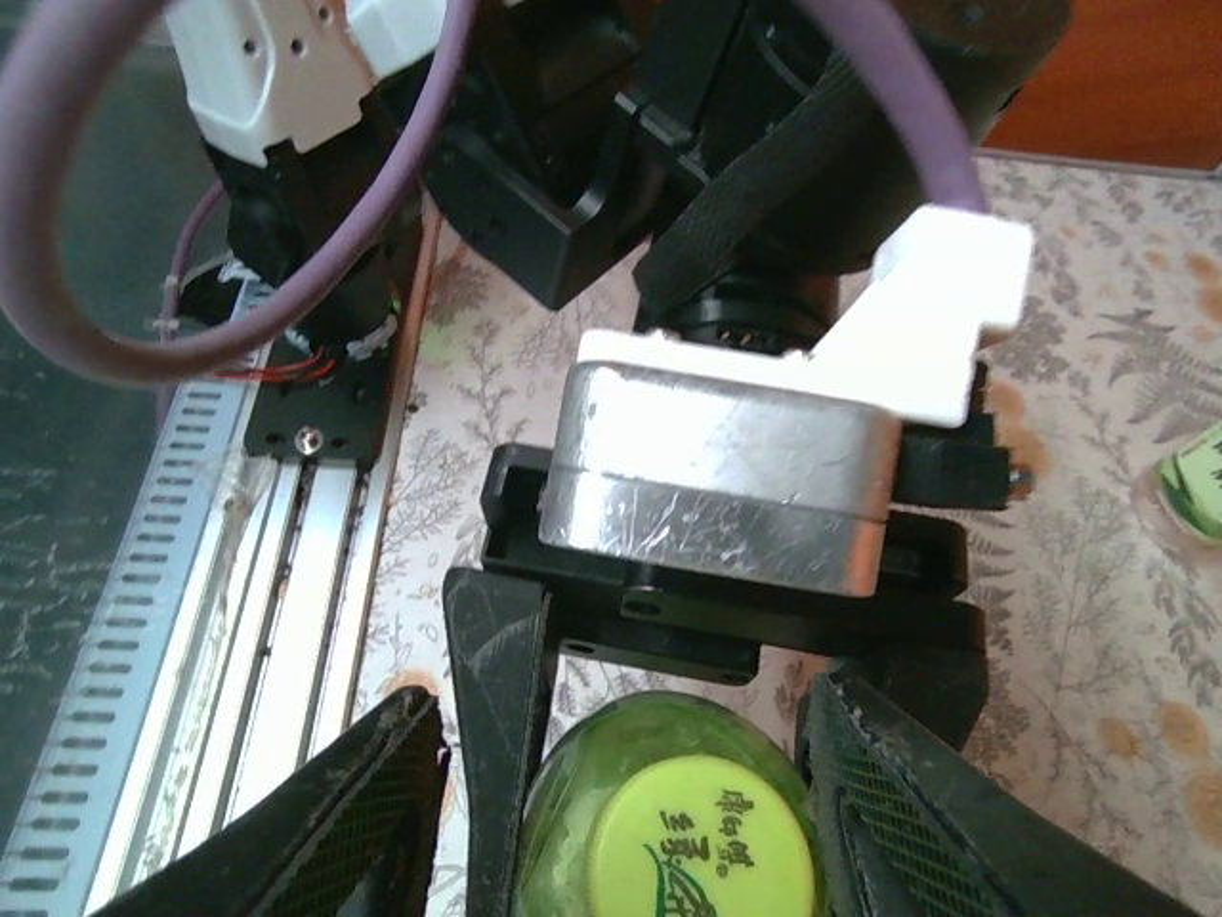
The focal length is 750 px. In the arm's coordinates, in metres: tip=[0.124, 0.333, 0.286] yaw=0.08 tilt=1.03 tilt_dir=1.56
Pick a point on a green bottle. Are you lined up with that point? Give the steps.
Green bottle: pixel (663, 810)
Spot straight below the gripper: (596, 768)
Gap right in the image ~ 0.005 m
Gap up in the image ~ -0.010 m
Image right, in the arm's axes = (cos(yaw), sin(yaw)) = (cos(0.08), sin(0.08)) = (0.997, 0.080)
Image up, in the arm's axes = (-sin(yaw), cos(yaw)) = (-0.080, 0.997)
Move = gap right * image right + gap up * image up = 0.005 * (0.997, 0.080) + (-0.010) * (-0.080, 0.997) = (0.006, -0.010) m
Goal = tip + move = (0.124, 0.333) + (0.006, -0.010) = (0.130, 0.323) m
Length of the move = sqrt(0.006**2 + (-0.010)**2) = 0.012 m
Lined up (within 0.02 m)? 0.012 < 0.02, so yes
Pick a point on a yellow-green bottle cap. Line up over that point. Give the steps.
Yellow-green bottle cap: pixel (694, 839)
Spot straight below the gripper: (596, 768)
Gap right in the image ~ 0.009 m
Gap up in the image ~ -0.014 m
Image right, in the arm's axes = (cos(yaw), sin(yaw)) = (cos(0.08), sin(0.08)) = (0.997, 0.080)
Image up, in the arm's axes = (-sin(yaw), cos(yaw)) = (-0.080, 0.997)
Move = gap right * image right + gap up * image up = 0.009 * (0.997, 0.080) + (-0.014) * (-0.080, 0.997) = (0.010, -0.013) m
Goal = tip + move = (0.124, 0.333) + (0.010, -0.013) = (0.134, 0.320) m
Length of the move = sqrt(0.010**2 + (-0.013)**2) = 0.016 m
Lined up before moving (within 0.02 m)? 0.016 < 0.02, so yes
